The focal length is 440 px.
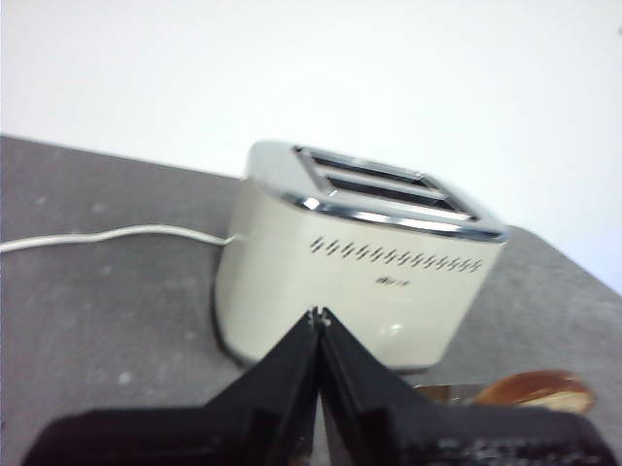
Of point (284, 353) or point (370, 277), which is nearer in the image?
point (284, 353)

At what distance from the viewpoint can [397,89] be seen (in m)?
0.821

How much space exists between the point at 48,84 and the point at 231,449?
2.551 feet

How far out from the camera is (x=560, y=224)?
1092 millimetres

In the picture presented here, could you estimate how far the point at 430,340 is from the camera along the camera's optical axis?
17.40 inches

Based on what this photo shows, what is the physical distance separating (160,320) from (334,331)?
363mm

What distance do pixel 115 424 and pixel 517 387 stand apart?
10.93 inches

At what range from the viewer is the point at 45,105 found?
684 millimetres

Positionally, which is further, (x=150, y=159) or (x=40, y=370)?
(x=150, y=159)

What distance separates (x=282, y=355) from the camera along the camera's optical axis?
0.099m

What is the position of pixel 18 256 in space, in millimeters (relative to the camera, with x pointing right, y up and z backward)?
(-307, -24, -455)

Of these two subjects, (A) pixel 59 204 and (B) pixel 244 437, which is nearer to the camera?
(B) pixel 244 437

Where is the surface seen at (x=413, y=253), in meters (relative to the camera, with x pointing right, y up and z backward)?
(0.080, -0.017, -0.371)

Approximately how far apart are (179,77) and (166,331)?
0.457m

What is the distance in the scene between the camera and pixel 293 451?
9.0cm

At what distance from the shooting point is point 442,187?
479mm

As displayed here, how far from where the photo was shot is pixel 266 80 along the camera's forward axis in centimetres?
75.1

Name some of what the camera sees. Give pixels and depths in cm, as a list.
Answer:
- toaster (350, 273): 36.5 cm
